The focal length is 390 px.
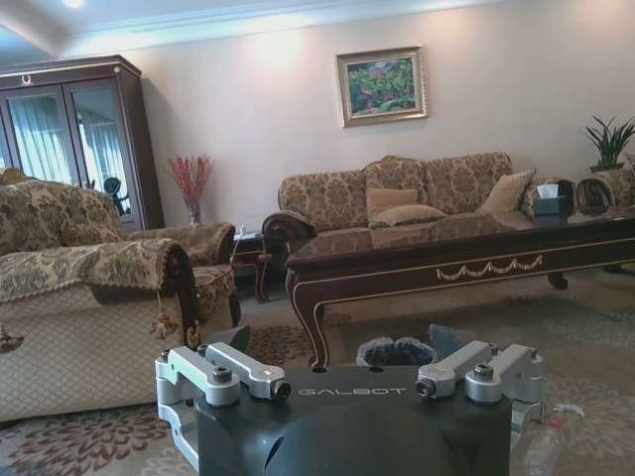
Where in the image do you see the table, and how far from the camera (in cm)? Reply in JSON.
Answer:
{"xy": [456, 253], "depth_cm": 161.5}

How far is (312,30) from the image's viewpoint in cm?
352.2

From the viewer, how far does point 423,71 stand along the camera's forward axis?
3.567 meters

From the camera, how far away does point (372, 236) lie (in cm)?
202.6

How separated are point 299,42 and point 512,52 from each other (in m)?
1.967

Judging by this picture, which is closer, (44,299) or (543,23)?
(44,299)

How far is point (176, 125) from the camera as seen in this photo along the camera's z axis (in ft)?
11.753

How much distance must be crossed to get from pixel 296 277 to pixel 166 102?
9.006 ft

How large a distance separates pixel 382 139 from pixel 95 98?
2473 millimetres

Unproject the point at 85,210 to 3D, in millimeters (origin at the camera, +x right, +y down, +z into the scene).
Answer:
(-1181, -164, 1965)

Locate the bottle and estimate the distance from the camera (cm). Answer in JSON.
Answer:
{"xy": [553, 440], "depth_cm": 104.7}

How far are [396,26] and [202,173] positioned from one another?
7.258ft

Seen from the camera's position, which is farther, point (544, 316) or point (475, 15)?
point (475, 15)

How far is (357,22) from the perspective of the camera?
11.564ft

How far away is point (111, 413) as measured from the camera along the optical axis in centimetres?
152.7

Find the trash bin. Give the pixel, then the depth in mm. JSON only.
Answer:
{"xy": [396, 351], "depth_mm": 1236}

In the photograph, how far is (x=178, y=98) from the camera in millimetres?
3556

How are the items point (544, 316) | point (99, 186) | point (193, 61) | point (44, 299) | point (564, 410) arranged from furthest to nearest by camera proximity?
point (193, 61), point (99, 186), point (544, 316), point (44, 299), point (564, 410)

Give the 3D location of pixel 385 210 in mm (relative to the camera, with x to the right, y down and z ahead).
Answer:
(552, -270, 3260)

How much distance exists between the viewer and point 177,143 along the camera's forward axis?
11.808 feet
